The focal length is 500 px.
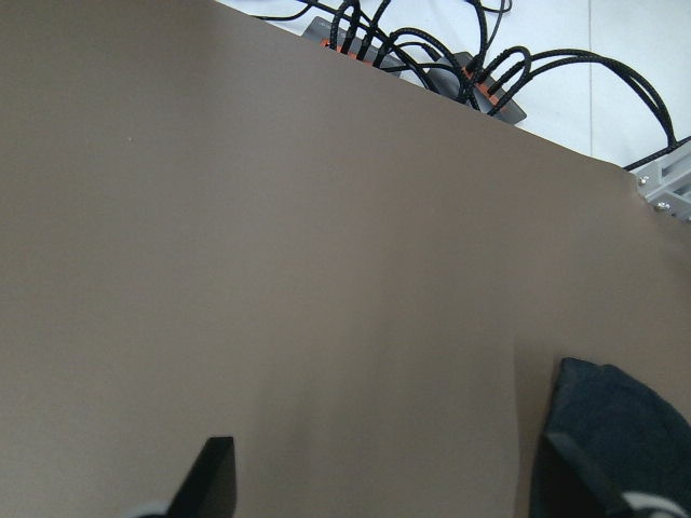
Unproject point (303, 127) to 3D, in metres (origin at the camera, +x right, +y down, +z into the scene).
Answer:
(-0.028, -0.089, 0.336)

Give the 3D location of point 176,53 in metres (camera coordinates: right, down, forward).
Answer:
(-0.109, -0.134, 0.324)

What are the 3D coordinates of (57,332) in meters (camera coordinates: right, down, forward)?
(-0.138, 0.035, 0.241)

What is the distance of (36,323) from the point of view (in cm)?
24.0

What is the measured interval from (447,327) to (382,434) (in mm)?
80

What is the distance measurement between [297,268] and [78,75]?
0.568ft

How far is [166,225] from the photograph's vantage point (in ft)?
0.92

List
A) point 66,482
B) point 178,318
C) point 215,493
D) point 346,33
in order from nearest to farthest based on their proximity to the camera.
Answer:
1. point 215,493
2. point 66,482
3. point 178,318
4. point 346,33

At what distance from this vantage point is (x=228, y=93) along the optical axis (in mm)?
326

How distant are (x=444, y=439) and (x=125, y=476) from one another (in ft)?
0.53

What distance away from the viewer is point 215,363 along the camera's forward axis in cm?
25.8

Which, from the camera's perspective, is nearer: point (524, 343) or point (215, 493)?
point (215, 493)

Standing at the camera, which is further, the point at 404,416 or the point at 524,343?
the point at 524,343

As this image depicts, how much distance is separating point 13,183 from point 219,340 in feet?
0.45

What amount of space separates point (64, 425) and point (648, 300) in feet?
1.28

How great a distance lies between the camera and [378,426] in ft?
0.89

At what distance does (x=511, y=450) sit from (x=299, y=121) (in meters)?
0.24

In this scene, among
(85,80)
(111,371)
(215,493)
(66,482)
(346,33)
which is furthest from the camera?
(346,33)

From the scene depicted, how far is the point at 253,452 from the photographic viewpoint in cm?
24.5

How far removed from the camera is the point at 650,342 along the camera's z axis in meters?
0.36

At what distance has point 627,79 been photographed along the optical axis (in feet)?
1.44

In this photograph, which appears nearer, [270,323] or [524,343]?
[270,323]

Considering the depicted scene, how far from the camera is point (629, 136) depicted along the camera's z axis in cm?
55.4
